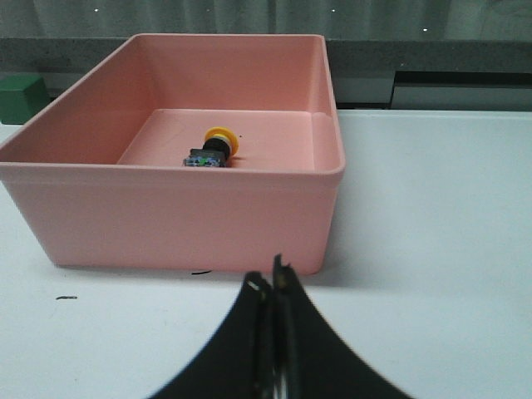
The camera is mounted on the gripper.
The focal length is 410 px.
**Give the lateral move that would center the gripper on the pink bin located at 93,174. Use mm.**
left 114mm

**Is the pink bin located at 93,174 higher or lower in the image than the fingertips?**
higher

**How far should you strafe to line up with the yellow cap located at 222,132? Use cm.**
left 5.0cm

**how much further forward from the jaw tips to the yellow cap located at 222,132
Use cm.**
33.5cm

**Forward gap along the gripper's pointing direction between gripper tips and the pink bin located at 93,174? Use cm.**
15.3cm

